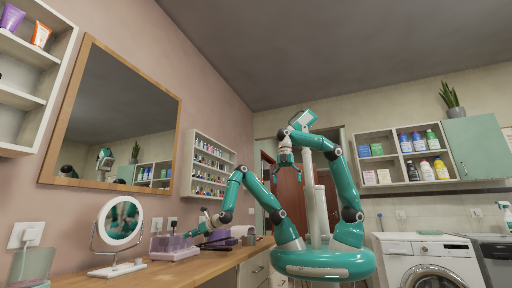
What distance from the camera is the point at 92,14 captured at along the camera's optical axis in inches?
42.04

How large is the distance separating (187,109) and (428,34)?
2.29m

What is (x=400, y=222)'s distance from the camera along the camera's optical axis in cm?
217.1

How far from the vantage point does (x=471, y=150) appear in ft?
6.39

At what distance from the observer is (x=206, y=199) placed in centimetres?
177.6

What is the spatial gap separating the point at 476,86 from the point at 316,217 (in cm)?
267.5

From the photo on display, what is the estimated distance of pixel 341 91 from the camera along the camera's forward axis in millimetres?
2728

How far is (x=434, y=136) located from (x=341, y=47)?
136.3cm

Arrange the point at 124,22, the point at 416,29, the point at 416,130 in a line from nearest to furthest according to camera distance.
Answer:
the point at 124,22
the point at 416,29
the point at 416,130

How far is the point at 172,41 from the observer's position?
164.4 centimetres

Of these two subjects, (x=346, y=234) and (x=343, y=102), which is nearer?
(x=346, y=234)

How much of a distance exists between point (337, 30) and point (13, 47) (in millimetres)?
2031

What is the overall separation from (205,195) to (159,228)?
1.570ft

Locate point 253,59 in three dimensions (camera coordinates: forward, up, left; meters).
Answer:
(2.120, 0.882, 0.026)

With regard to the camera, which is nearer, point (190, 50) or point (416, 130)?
point (190, 50)

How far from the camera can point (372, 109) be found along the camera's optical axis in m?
2.62

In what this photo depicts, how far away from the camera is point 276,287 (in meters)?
1.52

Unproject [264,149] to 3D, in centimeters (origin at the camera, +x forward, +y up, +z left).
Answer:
(356.7, -9.7, -14.9)

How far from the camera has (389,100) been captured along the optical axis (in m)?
2.57

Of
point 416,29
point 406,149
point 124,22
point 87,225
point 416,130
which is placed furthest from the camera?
point 416,130

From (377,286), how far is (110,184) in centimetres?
257.6

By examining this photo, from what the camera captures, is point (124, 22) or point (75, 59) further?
point (124, 22)

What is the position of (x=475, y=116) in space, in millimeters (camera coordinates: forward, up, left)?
(2013, 273, -2175)
